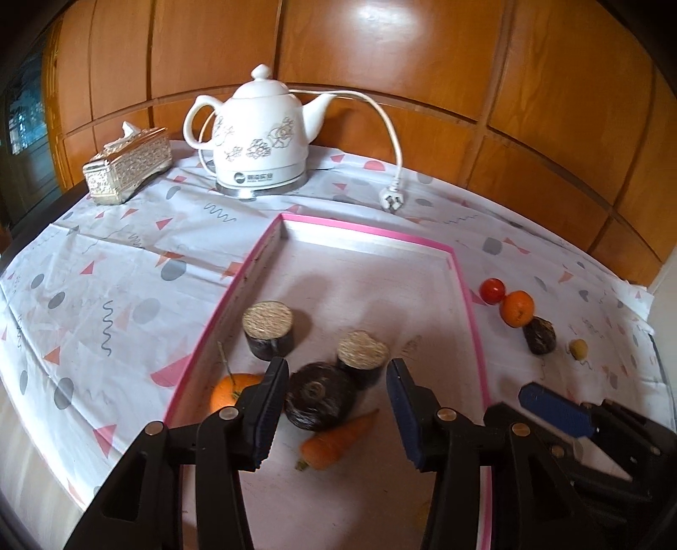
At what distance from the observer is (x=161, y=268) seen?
23.0 centimetres

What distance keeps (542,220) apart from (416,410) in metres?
0.560

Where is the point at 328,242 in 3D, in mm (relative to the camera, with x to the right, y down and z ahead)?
(-9, -56, 276)

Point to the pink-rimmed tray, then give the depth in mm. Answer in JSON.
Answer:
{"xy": [368, 231], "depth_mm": 267}

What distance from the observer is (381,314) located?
8.68 inches

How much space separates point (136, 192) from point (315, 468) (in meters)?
0.526

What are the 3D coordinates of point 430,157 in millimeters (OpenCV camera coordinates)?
(173, -255, 410)

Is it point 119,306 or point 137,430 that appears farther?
point 119,306

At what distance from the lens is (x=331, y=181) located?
40.4cm

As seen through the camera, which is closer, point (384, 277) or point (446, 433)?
point (446, 433)

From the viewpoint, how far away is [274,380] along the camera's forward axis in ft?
0.328

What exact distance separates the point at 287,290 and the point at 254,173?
0.206 metres

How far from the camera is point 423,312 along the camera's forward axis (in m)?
0.228

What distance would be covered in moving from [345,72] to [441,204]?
0.967ft

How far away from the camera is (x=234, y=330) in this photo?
0.191m

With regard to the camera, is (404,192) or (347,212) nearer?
(347,212)

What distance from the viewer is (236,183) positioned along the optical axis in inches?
13.22

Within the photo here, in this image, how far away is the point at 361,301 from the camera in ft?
0.748
